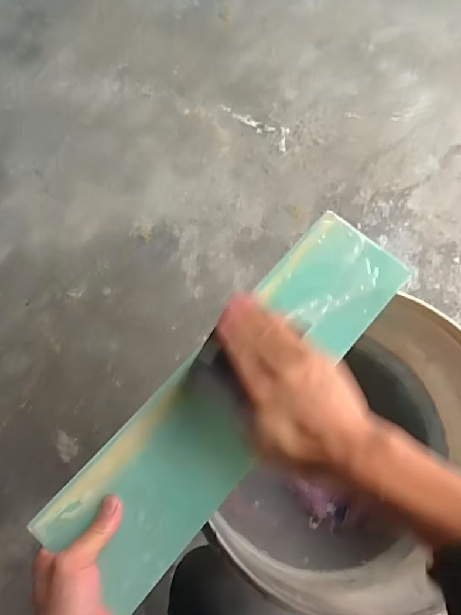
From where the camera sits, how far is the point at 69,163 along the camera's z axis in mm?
850

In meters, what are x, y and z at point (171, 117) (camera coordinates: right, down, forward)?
(-0.129, -0.394, 0.910)

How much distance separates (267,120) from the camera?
93.1 centimetres

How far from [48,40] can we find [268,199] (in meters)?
0.599

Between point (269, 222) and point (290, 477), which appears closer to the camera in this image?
point (290, 477)

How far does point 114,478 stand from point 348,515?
287mm

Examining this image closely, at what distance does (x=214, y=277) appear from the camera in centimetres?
79.9

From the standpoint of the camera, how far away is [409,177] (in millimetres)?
915

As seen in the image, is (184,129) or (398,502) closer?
(398,502)

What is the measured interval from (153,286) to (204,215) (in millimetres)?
181

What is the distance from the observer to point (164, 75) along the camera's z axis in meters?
0.934

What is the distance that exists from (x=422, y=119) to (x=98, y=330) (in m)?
0.813

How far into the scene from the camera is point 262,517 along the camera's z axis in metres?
0.461

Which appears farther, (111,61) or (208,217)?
(111,61)

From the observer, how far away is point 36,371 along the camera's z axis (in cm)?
70.1

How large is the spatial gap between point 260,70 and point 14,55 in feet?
1.745

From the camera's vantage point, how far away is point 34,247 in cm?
78.2

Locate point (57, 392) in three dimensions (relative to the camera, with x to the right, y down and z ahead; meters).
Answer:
(-0.307, 0.151, 0.689)

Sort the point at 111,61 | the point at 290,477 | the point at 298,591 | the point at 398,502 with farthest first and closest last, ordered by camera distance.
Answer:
the point at 111,61 → the point at 290,477 → the point at 298,591 → the point at 398,502

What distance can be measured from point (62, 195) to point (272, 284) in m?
0.593

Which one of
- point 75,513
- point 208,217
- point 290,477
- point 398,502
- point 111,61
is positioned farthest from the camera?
point 111,61

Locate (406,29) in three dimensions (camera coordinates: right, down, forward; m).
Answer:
(0.389, -0.617, 1.047)

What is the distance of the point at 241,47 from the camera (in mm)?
982
